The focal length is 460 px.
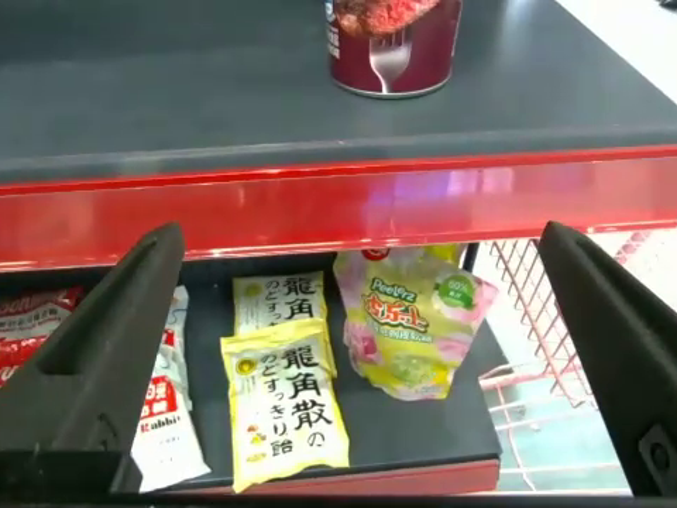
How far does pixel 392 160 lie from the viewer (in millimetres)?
226

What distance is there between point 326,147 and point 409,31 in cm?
6.8

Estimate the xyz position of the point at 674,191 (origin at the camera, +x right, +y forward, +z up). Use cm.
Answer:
(17.4, 24.2, 3.3)

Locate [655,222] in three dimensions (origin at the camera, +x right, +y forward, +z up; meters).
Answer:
(0.171, 0.252, 0.017)

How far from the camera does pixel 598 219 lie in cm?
25.0

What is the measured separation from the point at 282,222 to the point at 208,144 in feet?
0.174

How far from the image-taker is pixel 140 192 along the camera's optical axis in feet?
0.729

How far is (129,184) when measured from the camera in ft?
0.723

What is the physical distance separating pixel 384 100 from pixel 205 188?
4.21 inches

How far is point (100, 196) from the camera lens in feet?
0.725

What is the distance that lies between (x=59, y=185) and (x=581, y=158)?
25.8 centimetres

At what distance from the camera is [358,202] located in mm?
234

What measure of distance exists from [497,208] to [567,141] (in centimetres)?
4.5

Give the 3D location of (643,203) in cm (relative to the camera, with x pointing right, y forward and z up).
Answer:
(16.1, 24.7, 2.7)

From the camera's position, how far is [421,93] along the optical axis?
0.250 meters

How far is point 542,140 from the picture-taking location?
22.7 centimetres

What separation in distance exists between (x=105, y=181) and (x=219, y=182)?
5.5 cm

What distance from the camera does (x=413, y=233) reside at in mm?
246
